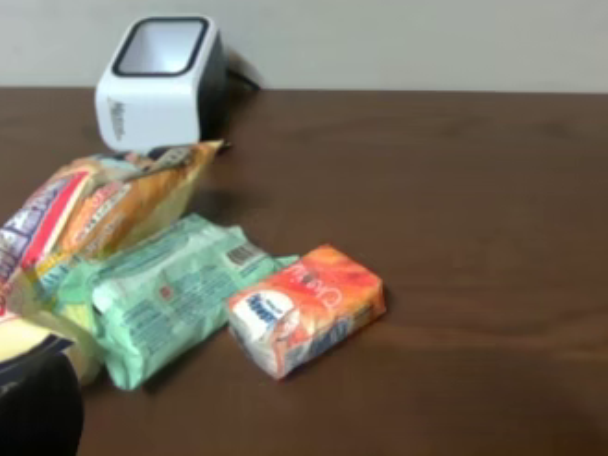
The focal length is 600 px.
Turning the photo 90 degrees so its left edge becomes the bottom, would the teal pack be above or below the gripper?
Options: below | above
below
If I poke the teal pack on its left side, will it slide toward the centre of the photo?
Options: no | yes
yes
